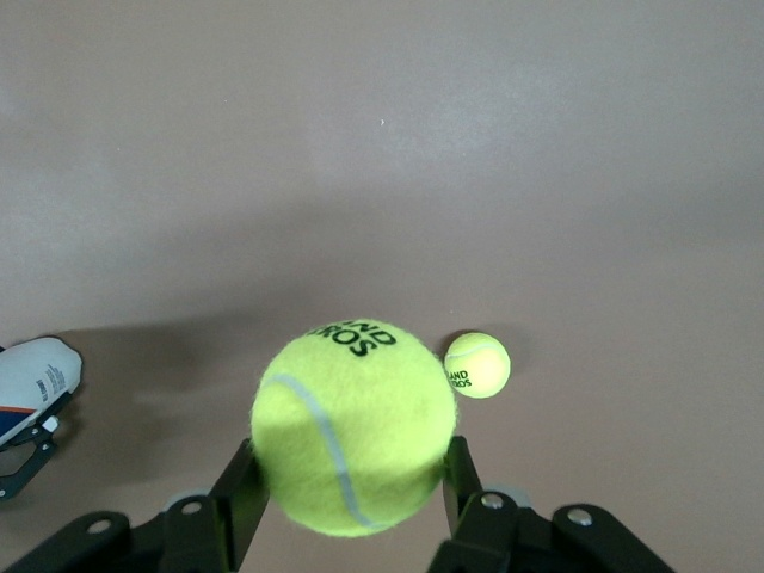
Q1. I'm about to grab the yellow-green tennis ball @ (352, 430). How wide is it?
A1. 61 mm

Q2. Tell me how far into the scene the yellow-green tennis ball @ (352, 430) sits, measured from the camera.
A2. 126 mm

